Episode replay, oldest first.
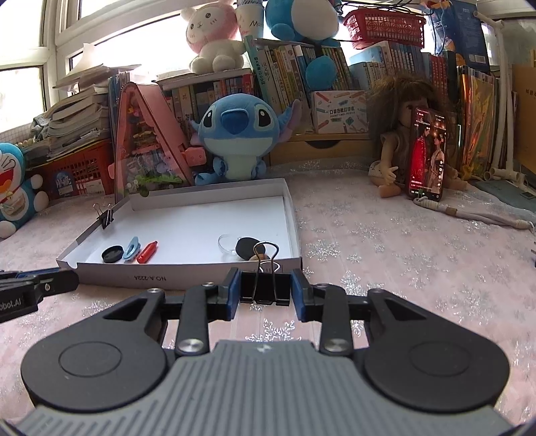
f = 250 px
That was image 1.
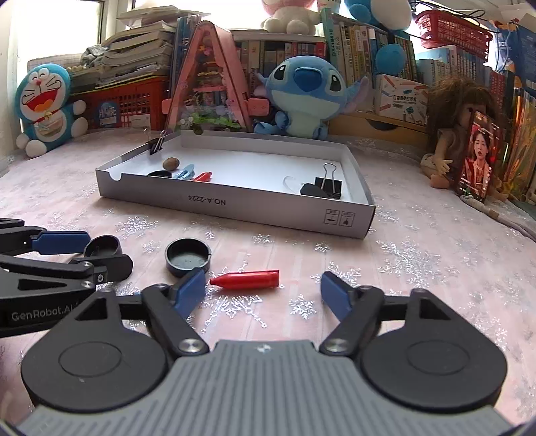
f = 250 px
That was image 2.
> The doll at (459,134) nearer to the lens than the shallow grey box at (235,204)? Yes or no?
No
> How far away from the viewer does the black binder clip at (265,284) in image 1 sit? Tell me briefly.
0.133 m, roughly.
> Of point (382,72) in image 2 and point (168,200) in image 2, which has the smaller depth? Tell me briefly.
Looks like point (168,200) in image 2.
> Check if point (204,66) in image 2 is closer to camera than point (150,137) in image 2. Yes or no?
Yes
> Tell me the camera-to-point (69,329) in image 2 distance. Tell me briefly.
Around 0.050 m.
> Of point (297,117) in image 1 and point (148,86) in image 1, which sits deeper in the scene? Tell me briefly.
The farther one is point (297,117) in image 1.
